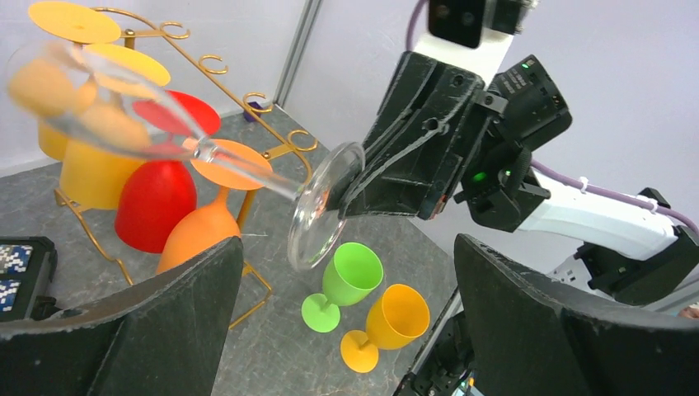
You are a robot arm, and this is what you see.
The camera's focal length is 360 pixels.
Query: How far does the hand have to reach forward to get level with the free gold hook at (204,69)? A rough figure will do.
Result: About 0.32 metres
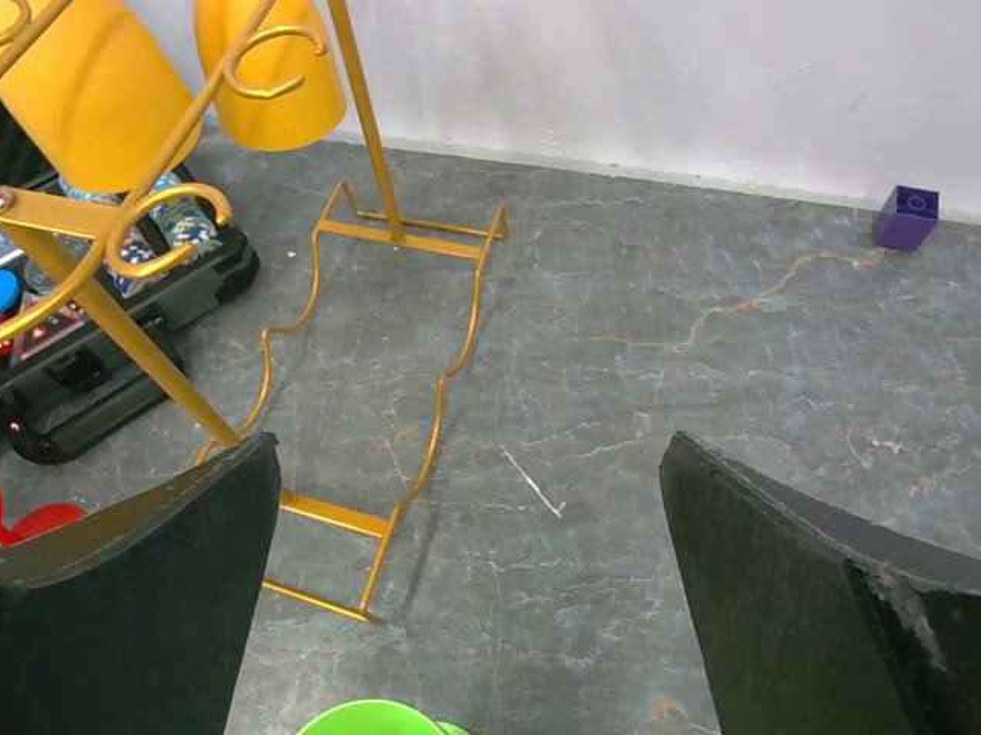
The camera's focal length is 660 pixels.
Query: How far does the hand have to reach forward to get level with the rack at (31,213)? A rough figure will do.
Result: About 0.07 metres
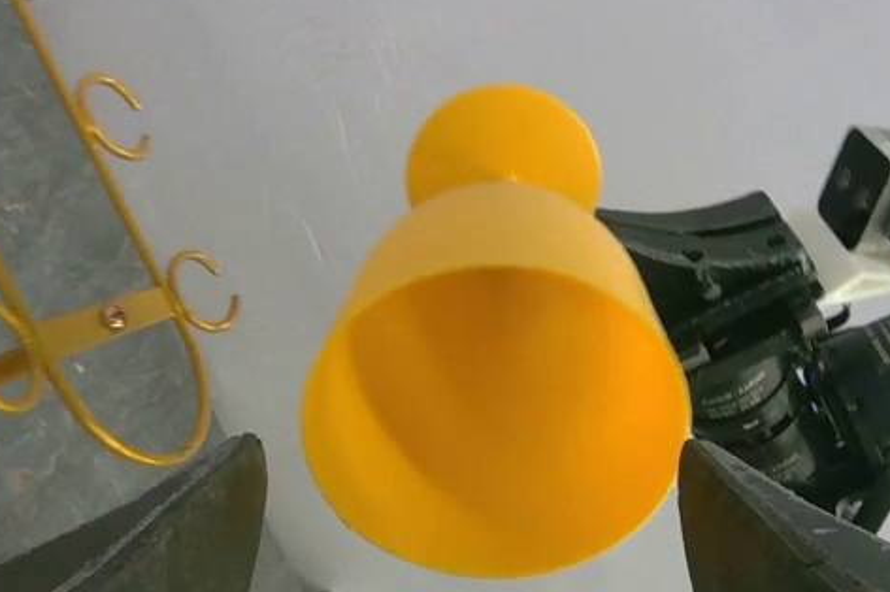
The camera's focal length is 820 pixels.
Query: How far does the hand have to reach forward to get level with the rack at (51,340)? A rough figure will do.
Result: About 0.08 metres
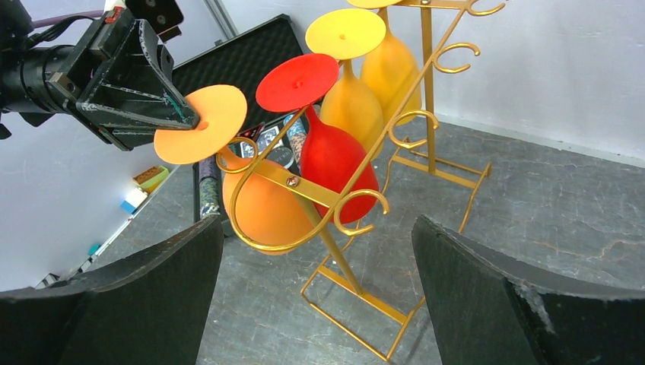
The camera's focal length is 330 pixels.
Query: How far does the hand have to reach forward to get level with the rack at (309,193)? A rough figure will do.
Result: About 0.06 metres
